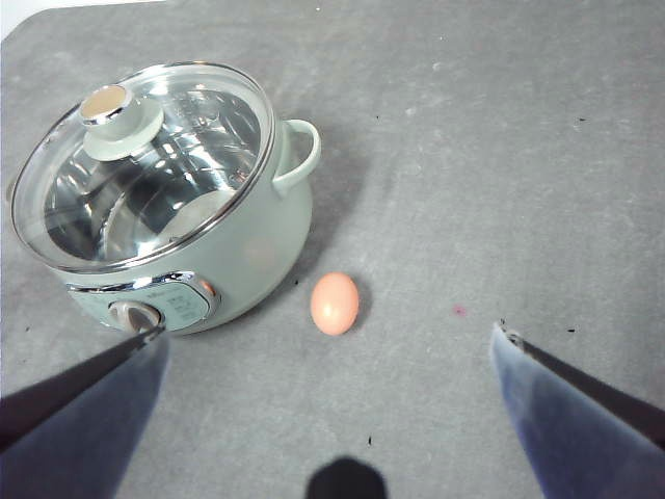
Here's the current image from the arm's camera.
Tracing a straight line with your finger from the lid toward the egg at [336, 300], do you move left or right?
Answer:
right
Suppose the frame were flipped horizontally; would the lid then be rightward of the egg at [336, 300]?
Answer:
yes
